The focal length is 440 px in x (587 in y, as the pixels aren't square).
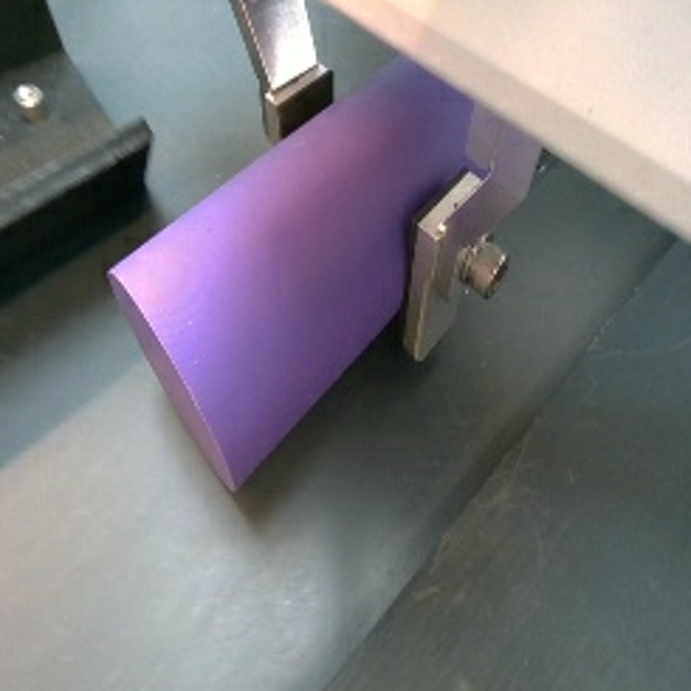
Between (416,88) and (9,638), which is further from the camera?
(416,88)

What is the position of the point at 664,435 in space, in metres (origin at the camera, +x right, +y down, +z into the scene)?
(0.076, 0.016, 0.105)

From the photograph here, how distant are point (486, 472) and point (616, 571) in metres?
0.05

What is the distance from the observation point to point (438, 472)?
13.2 centimetres

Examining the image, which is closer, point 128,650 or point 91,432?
point 128,650

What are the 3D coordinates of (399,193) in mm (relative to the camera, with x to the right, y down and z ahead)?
(16, -34, 131)

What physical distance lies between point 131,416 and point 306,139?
0.270 ft

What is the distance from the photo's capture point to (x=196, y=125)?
7.41 inches

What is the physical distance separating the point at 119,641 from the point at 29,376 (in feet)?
0.23

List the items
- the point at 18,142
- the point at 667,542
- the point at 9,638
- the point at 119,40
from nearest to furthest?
the point at 667,542, the point at 9,638, the point at 18,142, the point at 119,40

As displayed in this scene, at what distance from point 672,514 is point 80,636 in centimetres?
13.9

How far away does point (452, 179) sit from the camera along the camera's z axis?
0.13 meters

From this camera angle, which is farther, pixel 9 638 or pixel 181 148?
pixel 181 148

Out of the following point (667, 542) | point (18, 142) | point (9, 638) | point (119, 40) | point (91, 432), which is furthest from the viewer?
point (119, 40)

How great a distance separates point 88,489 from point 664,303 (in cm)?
18.0

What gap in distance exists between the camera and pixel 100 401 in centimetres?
13.5

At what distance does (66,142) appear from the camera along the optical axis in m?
0.17

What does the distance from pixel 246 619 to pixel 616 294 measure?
0.15 metres

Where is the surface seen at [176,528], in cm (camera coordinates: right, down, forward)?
(-4.7, 3.8, 12.1)

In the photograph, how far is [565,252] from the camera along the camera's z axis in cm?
17.0

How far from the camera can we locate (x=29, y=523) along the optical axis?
11.9 centimetres

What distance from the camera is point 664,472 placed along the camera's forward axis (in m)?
0.10

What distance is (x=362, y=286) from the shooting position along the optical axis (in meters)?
0.13
